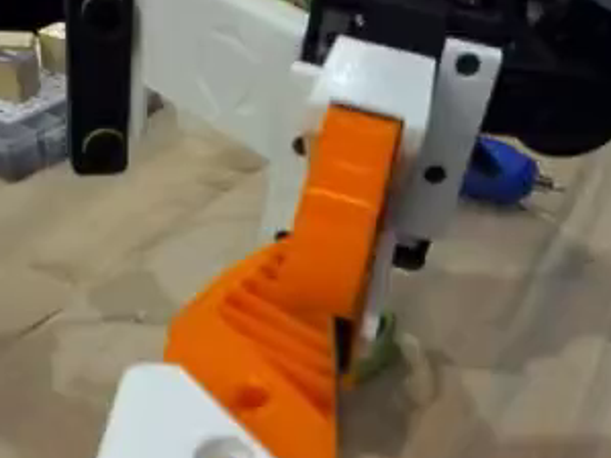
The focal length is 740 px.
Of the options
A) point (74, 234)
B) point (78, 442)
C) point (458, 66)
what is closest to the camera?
point (458, 66)

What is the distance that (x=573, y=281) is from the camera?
49.1 cm

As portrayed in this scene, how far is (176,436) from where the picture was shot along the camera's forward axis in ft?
0.270

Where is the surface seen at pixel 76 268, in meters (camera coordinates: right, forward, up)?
(-0.138, 0.451, -0.024)

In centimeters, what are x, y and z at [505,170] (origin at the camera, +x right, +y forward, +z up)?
(15.0, 55.6, 4.3)

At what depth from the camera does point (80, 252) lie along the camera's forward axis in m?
0.465

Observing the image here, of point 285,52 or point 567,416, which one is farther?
point 567,416

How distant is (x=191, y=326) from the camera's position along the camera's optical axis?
107mm

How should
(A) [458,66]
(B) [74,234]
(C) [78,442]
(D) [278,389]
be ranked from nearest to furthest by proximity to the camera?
(D) [278,389] → (A) [458,66] → (C) [78,442] → (B) [74,234]

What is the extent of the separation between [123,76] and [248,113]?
0.056 m

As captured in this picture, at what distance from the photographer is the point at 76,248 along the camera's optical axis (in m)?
0.469

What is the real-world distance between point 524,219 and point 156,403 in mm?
498

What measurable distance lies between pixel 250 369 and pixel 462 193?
1.598 feet

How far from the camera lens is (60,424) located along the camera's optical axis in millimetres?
352

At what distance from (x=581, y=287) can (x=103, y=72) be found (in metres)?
0.342

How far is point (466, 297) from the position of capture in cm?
46.5

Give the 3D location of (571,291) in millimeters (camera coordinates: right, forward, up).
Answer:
(174, 482, -41)

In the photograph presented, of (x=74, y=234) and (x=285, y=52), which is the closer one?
(x=285, y=52)

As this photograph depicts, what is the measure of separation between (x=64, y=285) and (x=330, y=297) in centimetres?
34.7

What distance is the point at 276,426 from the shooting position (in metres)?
0.088

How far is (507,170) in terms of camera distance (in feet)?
1.824

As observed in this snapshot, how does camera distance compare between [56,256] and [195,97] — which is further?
[56,256]

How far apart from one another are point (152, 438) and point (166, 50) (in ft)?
0.695
